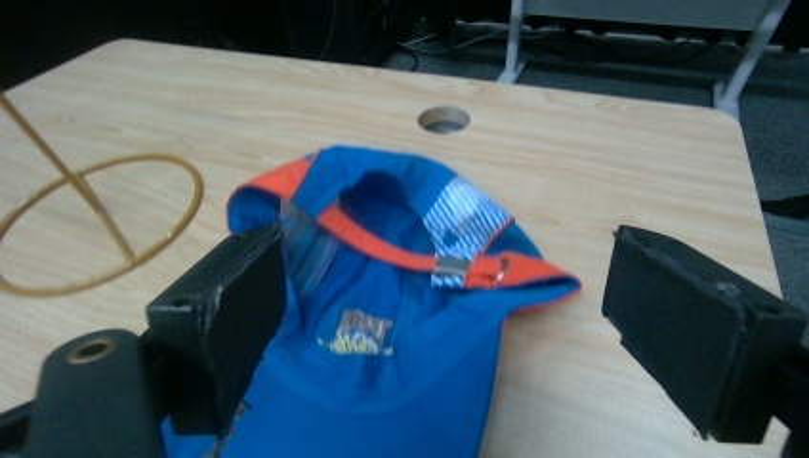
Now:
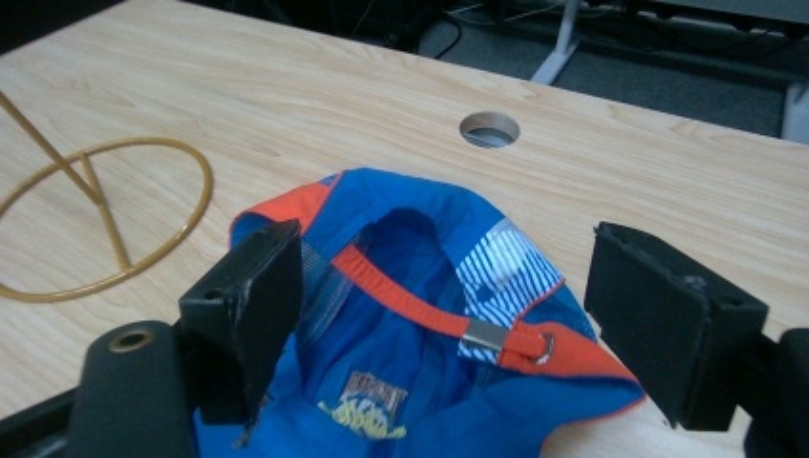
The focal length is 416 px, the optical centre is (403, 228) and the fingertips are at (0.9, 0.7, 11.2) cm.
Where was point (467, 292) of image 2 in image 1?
[434, 237]
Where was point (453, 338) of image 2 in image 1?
[426, 273]
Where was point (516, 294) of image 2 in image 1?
[475, 234]
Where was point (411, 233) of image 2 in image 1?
[382, 193]
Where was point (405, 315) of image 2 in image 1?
[384, 260]
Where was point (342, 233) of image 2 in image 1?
[324, 196]
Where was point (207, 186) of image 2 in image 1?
[197, 187]
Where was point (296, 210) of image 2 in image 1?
[284, 180]
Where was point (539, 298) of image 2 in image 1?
[494, 235]
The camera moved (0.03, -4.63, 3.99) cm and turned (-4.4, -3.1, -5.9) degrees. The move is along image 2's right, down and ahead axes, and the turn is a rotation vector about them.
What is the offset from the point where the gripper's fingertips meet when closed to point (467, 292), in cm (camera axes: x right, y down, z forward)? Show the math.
Match in image 1: (434, 237)
Lens distortion: small
Corrected for the turn = (434, 237) rotated by (4.4, 3.1, 5.9) degrees = (457, 209)
Parallax in y = 209 - 292 = -83 px
Pixels from centre = 209 - 228 = -19 px
Depth = (focal length × move down - pixels from centre × move ahead) / parallax = (416 × (-4.63) - (-19) × 3.99) / (-83) = (-1926.08 - (-75.81)) / (-83) = -1850.27 / (-83) = 22.3 cm
Right of the camera = (x - centre x) × depth / focal length = (467 - 403) × 22.3 / 416 = 3.4 cm
Down from the camera = (y - centre y) × depth / focal length = (292 - 228) × 22.3 / 416 = 3.4 cm
From the fingertips = (right, down, depth) - fingertips = (3.4, 3.4, 22.3) - (0.9, 0.7, 11.2) = (2.5, 2.7, 11.1) cm
Would closing now pinch that exact spot? no
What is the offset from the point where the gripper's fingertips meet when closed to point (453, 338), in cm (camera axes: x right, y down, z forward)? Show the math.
Match in image 1: (426, 273)
Lens distortion: small
Corrected for the turn = (426, 273) rotated by (4.4, 3.1, 5.9) degrees = (445, 244)
Parallax in y = 244 - 338 = -94 px
Pixels from centre = 244 - 228 = 16 px
Depth = (focal length × move down - pixels from centre × move ahead) / parallax = (416 × (-4.63) - 16 × 3.99) / (-94) = (-1926.08 - 63.84) / (-94) = -1989.92 / (-94) = 21.2 cm
Right of the camera = (x - centre x) × depth / focal length = (453 - 403) × 21.2 / 416 = 2.5 cm
Down from the camera = (y - centre y) × depth / focal length = (338 - 228) × 21.2 / 416 = 5.6 cm
From the fingertips = (right, down, depth) - fingertips = (2.5, 5.6, 21.2) - (0.9, 0.7, 11.2) = (1.6, 4.9, 10.0) cm
Would closing now pinch that exact spot? no
